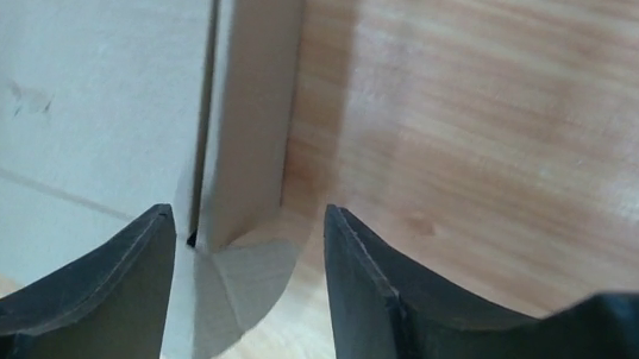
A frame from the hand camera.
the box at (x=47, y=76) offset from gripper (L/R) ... left 6.5 centimeters
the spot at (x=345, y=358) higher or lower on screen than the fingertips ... lower
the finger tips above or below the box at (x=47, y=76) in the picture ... below
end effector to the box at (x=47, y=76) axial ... 5.3 centimeters
